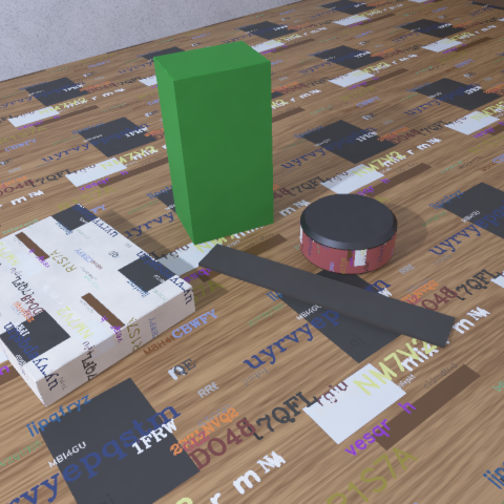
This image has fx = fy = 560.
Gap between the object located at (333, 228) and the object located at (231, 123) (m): 0.035
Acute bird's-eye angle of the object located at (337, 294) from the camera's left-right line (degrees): 29
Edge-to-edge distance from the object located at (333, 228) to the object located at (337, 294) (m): 0.008
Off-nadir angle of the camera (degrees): 52
